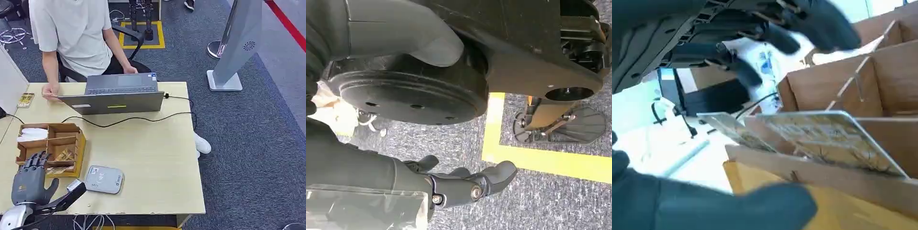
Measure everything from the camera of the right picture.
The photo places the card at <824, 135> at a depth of 10 centimetres.
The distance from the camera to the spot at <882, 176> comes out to 10 centimetres.
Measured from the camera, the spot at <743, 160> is 21 centimetres away.
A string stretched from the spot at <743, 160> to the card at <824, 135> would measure 12 centimetres.
